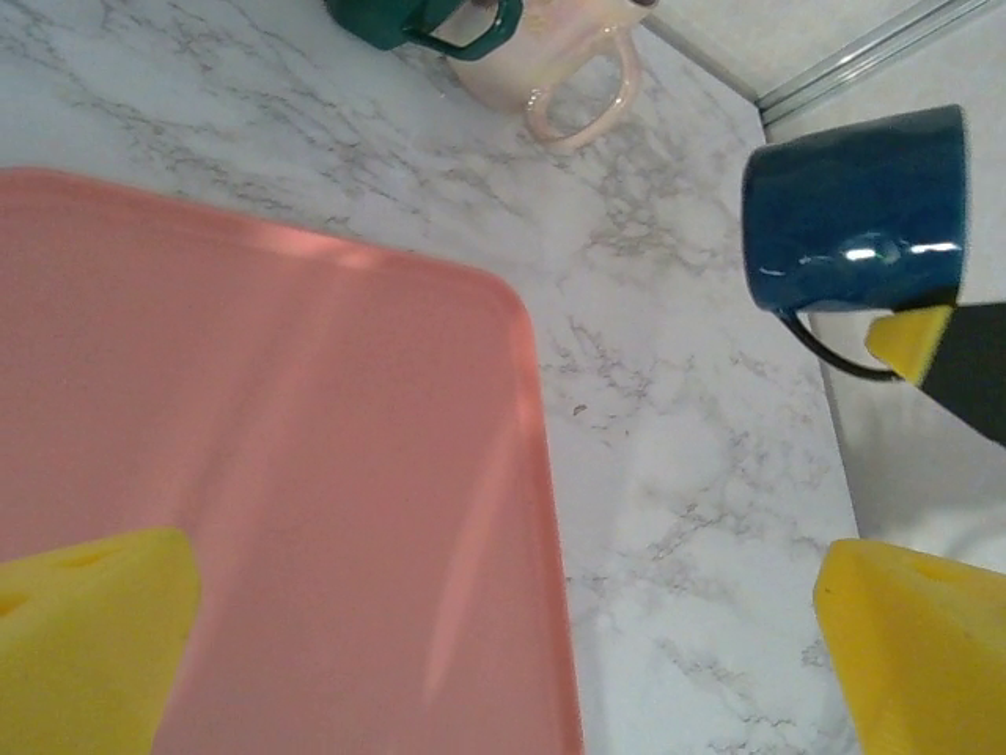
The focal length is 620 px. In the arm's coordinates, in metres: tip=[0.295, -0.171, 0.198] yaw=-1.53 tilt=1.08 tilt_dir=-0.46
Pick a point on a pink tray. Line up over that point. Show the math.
Pink tray: pixel (316, 401)
Going straight down, the gripper lands at: (176, 587)
Error right in the image ≈ 0.044 m
Error up in the image ≈ 0.081 m
Image right, in the arm's axes = (cos(yaw), sin(yaw)) = (cos(-1.53), sin(-1.53)) = (0.041, -0.999)
Image up, in the arm's axes = (-sin(yaw), cos(yaw)) = (0.999, 0.041)
Move = error right × image right + error up × image up = 0.044 × (0.041, -0.999) + 0.081 × (0.999, 0.041) = (0.083, -0.041) m
Target = tip + move = (0.295, -0.171) + (0.083, -0.041) = (0.378, -0.212) m
Length of the move = √(0.083² + (-0.041)²) = 0.093 m
Lined up before moving (within 0.02 m)? 0.093 ≥ 0.02, so no
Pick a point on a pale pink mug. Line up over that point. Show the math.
Pale pink mug: pixel (560, 32)
Going straight down, the gripper lands at: (176, 587)
Error right in the image ≈ 0.129 m
Error up in the image ≈ 0.310 m
Image right, in the arm's axes = (cos(yaw), sin(yaw)) = (cos(-1.53), sin(-1.53)) = (0.041, -0.999)
Image up, in the arm's axes = (-sin(yaw), cos(yaw)) = (0.999, 0.041)
Move = error right × image right + error up × image up = 0.129 × (0.041, -0.999) + 0.310 × (0.999, 0.041) = (0.315, -0.116) m
Target = tip + move = (0.295, -0.171) + (0.315, -0.116) = (0.610, -0.287) m
Length of the move = √(0.315² + (-0.116)²) = 0.336 m
Lined up before moving (within 0.02 m)? 0.336 ≥ 0.02, so no
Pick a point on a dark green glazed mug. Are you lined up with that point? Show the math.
Dark green glazed mug: pixel (385, 24)
Going straight down, the gripper lands at: (176, 587)
Error right in the image ≈ 0.044 m
Error up in the image ≈ 0.293 m
Image right, in the arm's axes = (cos(yaw), sin(yaw)) = (cos(-1.53), sin(-1.53)) = (0.041, -0.999)
Image up, in the arm's axes = (-sin(yaw), cos(yaw)) = (0.999, 0.041)
Move = error right × image right + error up × image up = 0.044 × (0.041, -0.999) + 0.293 × (0.999, 0.041) = (0.295, -0.032) m
Target = tip + move = (0.295, -0.171) + (0.295, -0.032) = (0.590, -0.203) m
Length of the move = √(0.295² + (-0.032)²) = 0.297 m
Lined up (within 0.02 m)? 0.297 ≥ 0.02, so no
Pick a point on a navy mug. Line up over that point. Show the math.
Navy mug: pixel (854, 216)
Going straight down, the gripper lands at: (176, 587)
Error right in the image ≈ 0.179 m
Error up in the image ≈ 0.146 m
Image right, in the arm's axes = (cos(yaw), sin(yaw)) = (cos(-1.53), sin(-1.53)) = (0.041, -0.999)
Image up, in the arm's axes = (-sin(yaw), cos(yaw)) = (0.999, 0.041)
Move = error right × image right + error up × image up = 0.179 × (0.041, -0.999) + 0.146 × (0.999, 0.041) = (0.153, -0.173) m
Target = tip + move = (0.295, -0.171) + (0.153, -0.173) = (0.448, -0.344) m
Length of the move = √(0.153² + (-0.173)²) = 0.231 m
Lined up before moving (within 0.02 m)? 0.231 ≥ 0.02, so no
